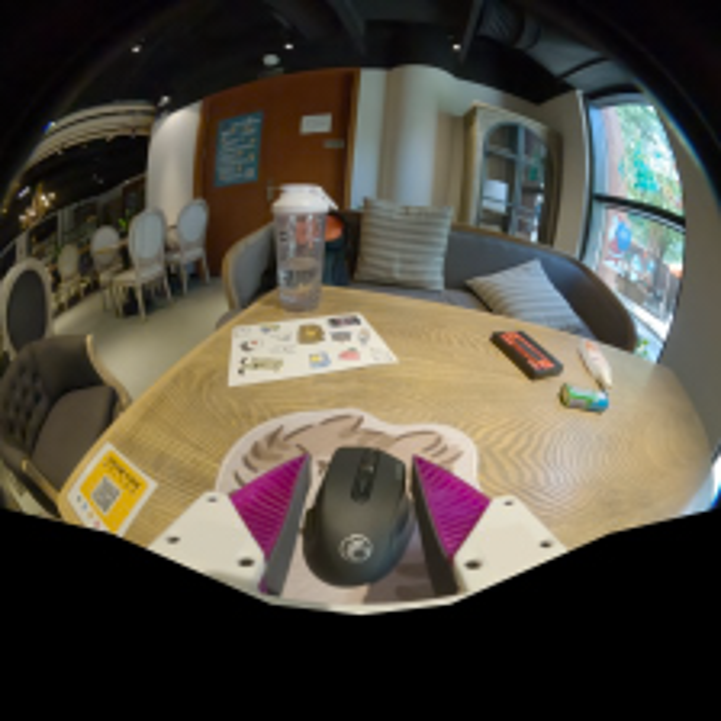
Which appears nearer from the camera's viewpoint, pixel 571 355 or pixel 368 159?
pixel 571 355

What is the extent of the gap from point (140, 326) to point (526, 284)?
3.028 m

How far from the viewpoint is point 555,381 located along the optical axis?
359mm

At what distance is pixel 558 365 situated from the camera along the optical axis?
0.369 meters

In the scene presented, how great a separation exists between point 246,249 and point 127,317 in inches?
92.99

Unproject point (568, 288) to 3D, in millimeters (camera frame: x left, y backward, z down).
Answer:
(-1138, -1197, -393)

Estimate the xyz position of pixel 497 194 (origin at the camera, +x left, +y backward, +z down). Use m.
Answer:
(-1.135, -1.844, -1.373)

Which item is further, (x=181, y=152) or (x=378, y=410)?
(x=181, y=152)

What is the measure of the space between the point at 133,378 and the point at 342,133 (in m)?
2.831

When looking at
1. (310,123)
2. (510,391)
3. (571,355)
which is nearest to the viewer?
(510,391)

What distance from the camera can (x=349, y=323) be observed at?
0.469m

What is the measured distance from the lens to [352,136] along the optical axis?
2.064 m

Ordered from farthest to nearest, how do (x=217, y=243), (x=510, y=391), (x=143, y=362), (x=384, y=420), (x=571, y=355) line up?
(x=217, y=243)
(x=143, y=362)
(x=571, y=355)
(x=510, y=391)
(x=384, y=420)

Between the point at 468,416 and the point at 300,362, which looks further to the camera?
the point at 300,362

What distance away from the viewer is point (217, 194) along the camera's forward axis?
2.577 metres

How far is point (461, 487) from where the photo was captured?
113mm

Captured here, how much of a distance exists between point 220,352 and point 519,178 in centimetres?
250.5

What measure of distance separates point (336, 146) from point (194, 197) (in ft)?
5.972

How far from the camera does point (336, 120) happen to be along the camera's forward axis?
203.3 cm

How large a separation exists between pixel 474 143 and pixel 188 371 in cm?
248.3

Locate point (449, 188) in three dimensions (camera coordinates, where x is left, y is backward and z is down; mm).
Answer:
(-826, -2197, -1607)

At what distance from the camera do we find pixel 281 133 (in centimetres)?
214.0

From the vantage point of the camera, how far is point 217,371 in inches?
13.18
